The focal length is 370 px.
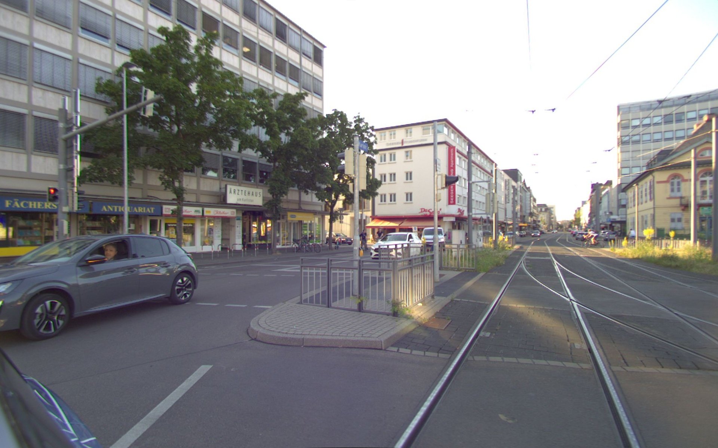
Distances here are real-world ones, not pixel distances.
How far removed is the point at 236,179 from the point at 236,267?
431 inches

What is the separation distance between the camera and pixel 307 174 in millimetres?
30670

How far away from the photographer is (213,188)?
25.9m

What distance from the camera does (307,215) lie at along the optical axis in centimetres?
3227

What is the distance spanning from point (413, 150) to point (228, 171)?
3023 cm

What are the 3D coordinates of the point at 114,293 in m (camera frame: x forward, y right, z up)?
(6.10, -3.91, -1.13)

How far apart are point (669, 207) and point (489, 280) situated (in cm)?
4563

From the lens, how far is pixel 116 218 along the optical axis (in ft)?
73.3

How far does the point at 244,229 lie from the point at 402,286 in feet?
72.4

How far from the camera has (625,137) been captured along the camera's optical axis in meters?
77.3

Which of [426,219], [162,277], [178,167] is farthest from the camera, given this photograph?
[426,219]

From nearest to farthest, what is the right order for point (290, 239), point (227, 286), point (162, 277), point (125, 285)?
point (125, 285) → point (162, 277) → point (227, 286) → point (290, 239)

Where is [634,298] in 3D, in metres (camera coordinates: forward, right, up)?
(8.61, 6.48, -1.71)

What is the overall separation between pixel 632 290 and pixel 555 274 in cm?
425

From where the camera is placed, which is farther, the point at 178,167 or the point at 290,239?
the point at 290,239

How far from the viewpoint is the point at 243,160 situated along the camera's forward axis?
28.2 m

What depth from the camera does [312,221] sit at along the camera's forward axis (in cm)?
3306

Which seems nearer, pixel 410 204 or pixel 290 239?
pixel 290 239

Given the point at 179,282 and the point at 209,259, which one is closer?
the point at 179,282

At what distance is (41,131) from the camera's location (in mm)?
17506

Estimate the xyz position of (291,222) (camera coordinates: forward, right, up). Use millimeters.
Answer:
(30548, -5100, 21)

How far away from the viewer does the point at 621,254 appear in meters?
23.4

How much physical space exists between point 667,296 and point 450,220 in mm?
38687
